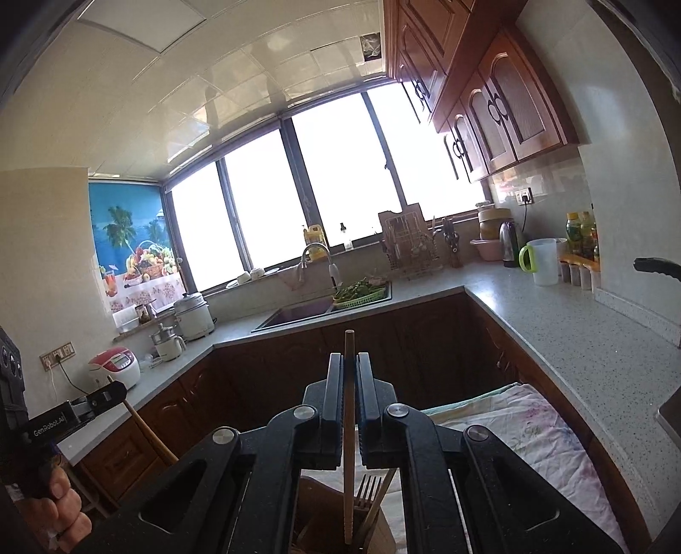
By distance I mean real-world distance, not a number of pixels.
The distance from the spot at (156, 278) to the spot at (479, 397) is 2.30 m.
The camera sees the spot at (324, 480) at a depth of 0.39 m.
The depth at the spot at (338, 176) is 1.79 m.
From the lens, the spot at (433, 81) is about 0.86 m away.
The spot at (431, 195) lies at roughly 1.71 m from the camera.
Measured from the camera, the spot at (265, 292) is 1.87 m away.
